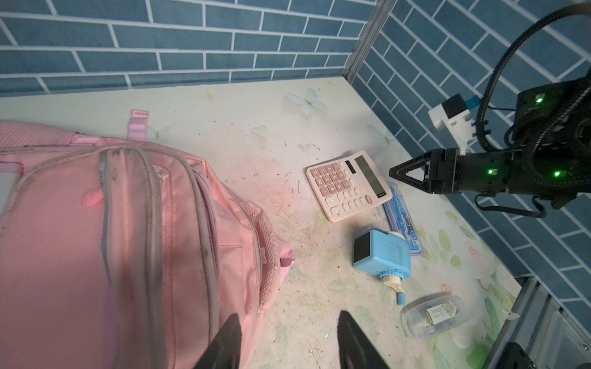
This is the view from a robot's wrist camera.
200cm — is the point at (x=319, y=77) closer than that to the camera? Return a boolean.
true
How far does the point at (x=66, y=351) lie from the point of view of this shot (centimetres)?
The point at (x=66, y=351) sits about 17.4cm away.
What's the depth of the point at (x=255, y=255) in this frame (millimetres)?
Depth: 239mm.
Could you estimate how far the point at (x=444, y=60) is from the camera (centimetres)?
Roughly 51.1cm.
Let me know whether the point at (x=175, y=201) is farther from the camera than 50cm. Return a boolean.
false
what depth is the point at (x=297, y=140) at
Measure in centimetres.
Somewhere near 47.2cm.
